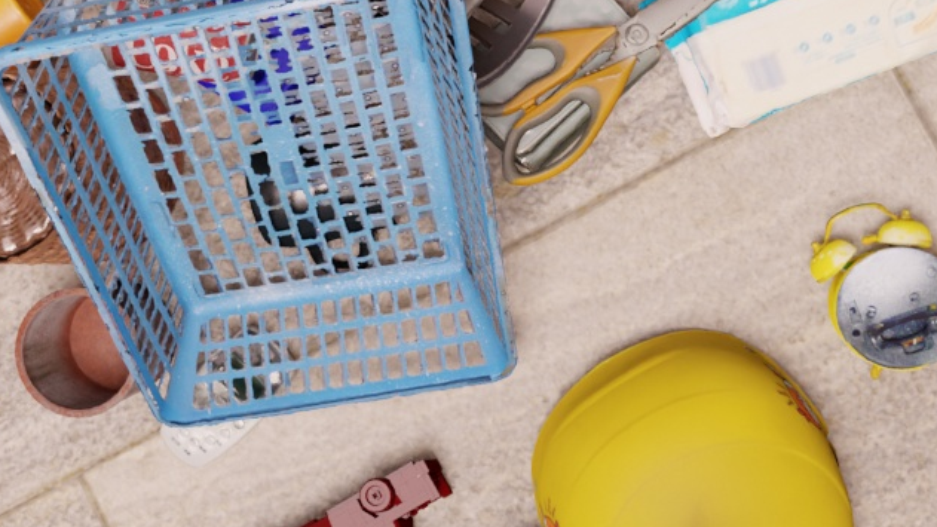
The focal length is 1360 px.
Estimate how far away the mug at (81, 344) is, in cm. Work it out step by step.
Edges: (40, 299), (94, 415)
Actual size ≈ 9.3 cm
Size in pixels = √((94 − 40)² + (415 − 299)²) = 128 px
Depth = focal length × actual size ÷ size in pixels = 1360 × 9.3 ÷ 128 = 98.8 cm
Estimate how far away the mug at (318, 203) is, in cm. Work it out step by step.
Edges: (331, 129), (331, 273)
Actual size ≈ 10.3 cm
Size in pixels = 273 − 129 = 144 px
Depth = focal length × actual size ÷ size in pixels = 1360 × 10.3 ÷ 144 = 97.3 cm
